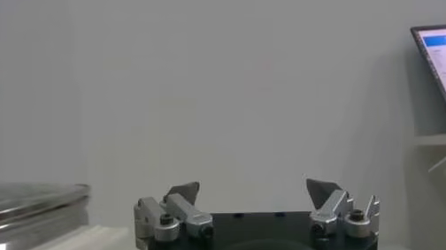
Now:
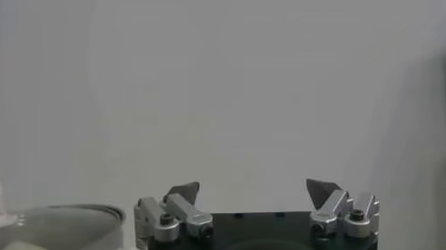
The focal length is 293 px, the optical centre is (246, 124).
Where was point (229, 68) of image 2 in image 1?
[201, 63]
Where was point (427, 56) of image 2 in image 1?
[390, 50]
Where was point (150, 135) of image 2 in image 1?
[121, 132]
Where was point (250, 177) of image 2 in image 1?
[225, 171]
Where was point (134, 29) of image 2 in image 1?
[103, 26]
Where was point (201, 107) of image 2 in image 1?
[173, 102]
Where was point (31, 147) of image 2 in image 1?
out of view
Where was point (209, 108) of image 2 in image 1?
[181, 103]
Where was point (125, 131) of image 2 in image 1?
[94, 128]
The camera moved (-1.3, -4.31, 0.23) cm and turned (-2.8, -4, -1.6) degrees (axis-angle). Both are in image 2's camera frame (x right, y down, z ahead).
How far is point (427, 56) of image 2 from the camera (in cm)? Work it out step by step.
In image 1: (390, 50)
Lens distortion: small
With the camera's turn undone = (390, 50) rotated by (2.8, 4, 1.6) degrees = (421, 36)
Parallax in y = 36 - 56 = -20 px
Pixels from centre = 36 - 124 = -88 px
Depth = (focal length × move down - pixels from centre × move ahead) / parallax = (293 × (-4.31) - (-88) × 0.23) / (-20) = (-1262.83 - (-20.24)) / (-20) = -1242.59 / (-20) = 62.1 cm
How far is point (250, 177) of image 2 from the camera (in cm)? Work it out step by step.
In image 1: (225, 171)
Lens distortion: small
With the camera's turn undone = (225, 171) rotated by (2.8, 4, 1.6) degrees = (244, 156)
Parallax in y = 156 - 177 = -21 px
Pixels from centre = 156 - 124 = 32 px
Depth = (focal length × move down - pixels from centre × move ahead) / parallax = (293 × (-4.31) - 32 × 0.23) / (-21) = (-1262.83 - 7.36) / (-21) = -1270.19 / (-21) = 60.5 cm
